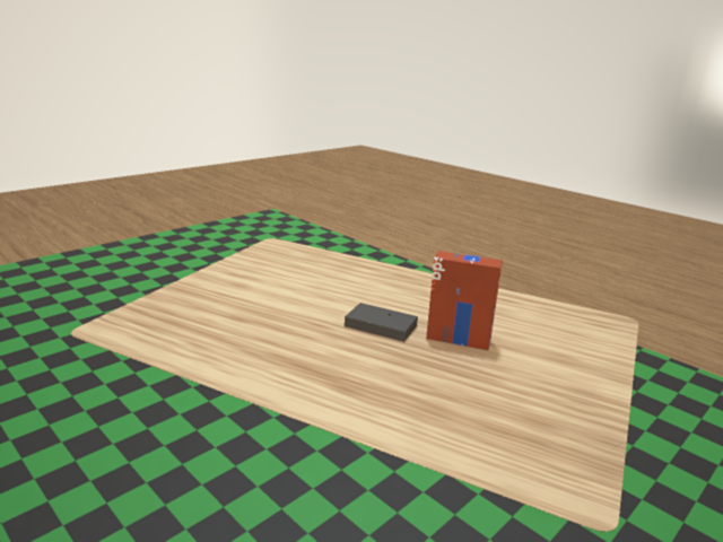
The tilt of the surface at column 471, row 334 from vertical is 0 degrees.
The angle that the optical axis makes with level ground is 22 degrees.
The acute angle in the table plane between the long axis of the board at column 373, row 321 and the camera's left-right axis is 25 degrees.
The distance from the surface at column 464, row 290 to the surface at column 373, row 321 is 12.0 centimetres.
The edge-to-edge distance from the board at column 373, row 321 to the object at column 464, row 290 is 1.8 centimetres.
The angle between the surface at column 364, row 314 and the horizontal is 1 degree.
